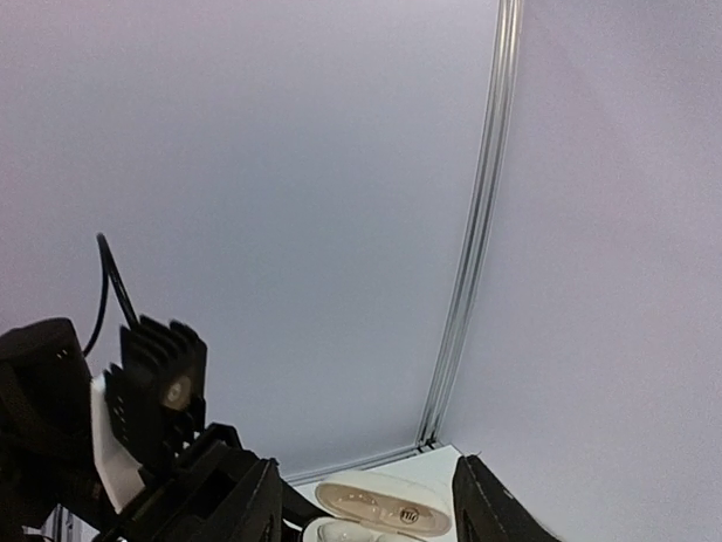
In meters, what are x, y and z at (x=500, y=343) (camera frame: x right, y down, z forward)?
(0.246, 0.128, 0.669)

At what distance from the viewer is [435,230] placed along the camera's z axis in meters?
0.67

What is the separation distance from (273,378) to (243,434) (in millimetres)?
114

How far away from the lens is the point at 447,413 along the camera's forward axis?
0.78 meters

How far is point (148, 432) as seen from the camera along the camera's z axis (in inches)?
4.52

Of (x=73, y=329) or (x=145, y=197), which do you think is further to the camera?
(x=145, y=197)

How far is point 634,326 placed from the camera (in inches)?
17.74

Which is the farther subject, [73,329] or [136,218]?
[136,218]

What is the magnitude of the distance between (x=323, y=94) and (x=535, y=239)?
395 millimetres

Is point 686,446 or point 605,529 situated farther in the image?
point 605,529

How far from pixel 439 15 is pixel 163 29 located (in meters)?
0.42

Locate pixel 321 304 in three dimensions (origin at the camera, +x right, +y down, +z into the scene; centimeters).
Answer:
(-6.0, 5.1, 60.2)

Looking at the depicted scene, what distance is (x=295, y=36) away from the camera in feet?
1.52

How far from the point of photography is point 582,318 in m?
0.53

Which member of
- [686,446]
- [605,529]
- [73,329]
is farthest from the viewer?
[605,529]

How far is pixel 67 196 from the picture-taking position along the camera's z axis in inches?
15.10

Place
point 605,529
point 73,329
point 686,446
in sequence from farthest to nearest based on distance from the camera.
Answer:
point 605,529 → point 686,446 → point 73,329

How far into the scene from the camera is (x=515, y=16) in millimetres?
593

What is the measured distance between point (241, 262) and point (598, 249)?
1.647ft

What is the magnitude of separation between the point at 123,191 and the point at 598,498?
0.79 metres

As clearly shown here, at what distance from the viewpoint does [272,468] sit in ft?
0.29

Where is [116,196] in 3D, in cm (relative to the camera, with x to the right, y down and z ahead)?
(-29.6, -9.1, 41.5)

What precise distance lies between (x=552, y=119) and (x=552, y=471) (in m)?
0.57
